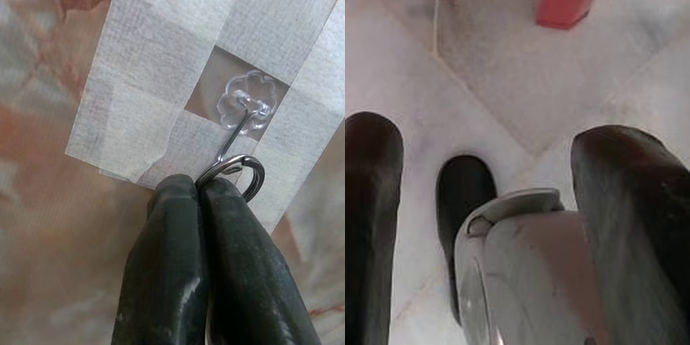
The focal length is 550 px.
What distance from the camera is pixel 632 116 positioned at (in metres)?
0.666

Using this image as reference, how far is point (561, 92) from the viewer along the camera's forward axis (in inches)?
25.61

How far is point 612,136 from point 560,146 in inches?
21.90

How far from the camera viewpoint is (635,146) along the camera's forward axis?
0.090 meters

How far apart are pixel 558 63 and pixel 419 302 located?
32.2 centimetres

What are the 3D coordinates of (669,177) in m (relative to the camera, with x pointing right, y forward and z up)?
(0.021, 0.079, -0.001)

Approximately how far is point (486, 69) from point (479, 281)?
1.239 ft

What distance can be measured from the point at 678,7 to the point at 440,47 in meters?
0.290

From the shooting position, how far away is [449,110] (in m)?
0.632

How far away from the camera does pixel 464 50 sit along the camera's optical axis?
630mm

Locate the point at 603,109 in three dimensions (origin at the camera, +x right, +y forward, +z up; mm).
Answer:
(99, 660, 75)

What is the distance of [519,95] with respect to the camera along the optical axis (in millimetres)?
643

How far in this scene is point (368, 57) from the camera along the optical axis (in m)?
0.614

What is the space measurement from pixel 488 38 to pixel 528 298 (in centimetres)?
47.9

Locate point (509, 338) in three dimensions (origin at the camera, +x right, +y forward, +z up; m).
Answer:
(-0.004, 0.212, -0.062)

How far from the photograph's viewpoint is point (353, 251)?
64 mm

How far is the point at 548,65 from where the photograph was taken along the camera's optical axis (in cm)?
64.6
